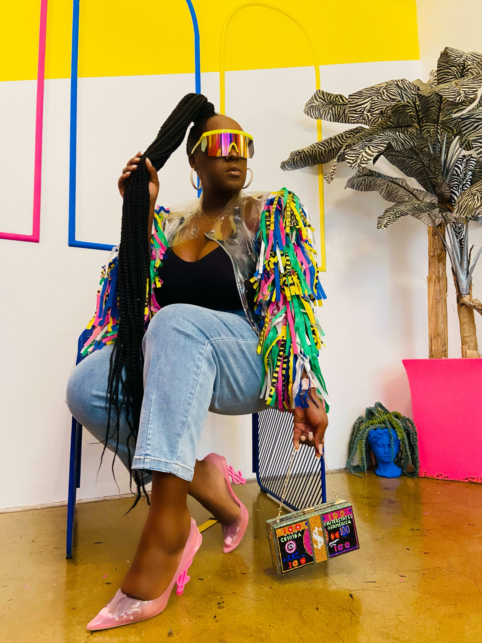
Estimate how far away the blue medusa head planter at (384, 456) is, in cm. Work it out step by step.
Opposite edges: (384, 428), (386, 477)
Actual size ≈ 20.6 cm
Size in pixels = sqrt((386 - 384)^2 + (477 - 428)^2) = 49 px
Focal length ≈ 450 px
Depth = focal length * actual size / size in pixels = 450 * 20.6 / 49 = 189.2 cm
